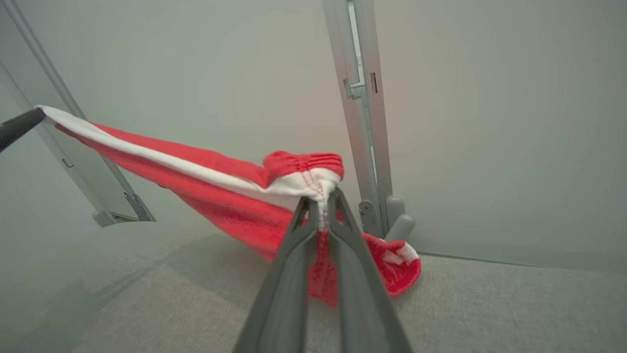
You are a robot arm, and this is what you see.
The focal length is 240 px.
- Which is nearer to us in this shot, point [56, 217] or point [299, 29]?
= point [299, 29]
- How much distance separates the camera from point [206, 16]? Give it in centimeters. Just the number.
= 35.5
- Point [82, 210] and point [205, 15]: which of them is farther from the lens?
= point [82, 210]
- Say the depth of point [94, 189]. Give it in centimeters. Just the number.
= 81.5
- Depth reading at point [54, 136]? Give it in centimeters. Just the number.
= 72.4
